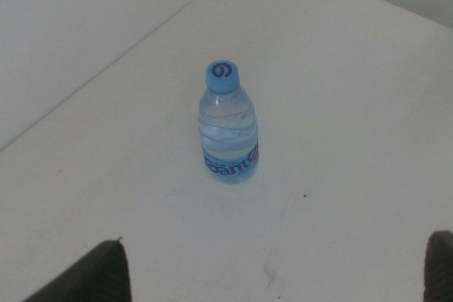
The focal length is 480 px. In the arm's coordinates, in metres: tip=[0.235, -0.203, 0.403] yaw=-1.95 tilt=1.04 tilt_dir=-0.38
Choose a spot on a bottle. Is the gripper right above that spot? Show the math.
Bottle: pixel (228, 124)
Going straight down, the gripper lands: below the image
Gap right in the image ~ -0.036 m
Gap up in the image ~ 0.267 m
Image right, in the arm's axes = (cos(yaw), sin(yaw)) = (cos(-1.95), sin(-1.95)) = (-0.370, -0.929)
Image up, in the arm's axes = (-sin(yaw), cos(yaw)) = (0.929, -0.370)
Move = gap right * image right + gap up * image up = -0.036 * (-0.370, -0.929) + 0.267 * (0.929, -0.370) = (0.261, -0.065) m
Goal = tip + move = (0.235, -0.203) + (0.261, -0.065) = (0.496, -0.268) m
Length of the move = sqrt(0.261**2 + (-0.065)**2) = 0.269 m
Lined up (within 0.02 m)? 0.269 >= 0.02, so no
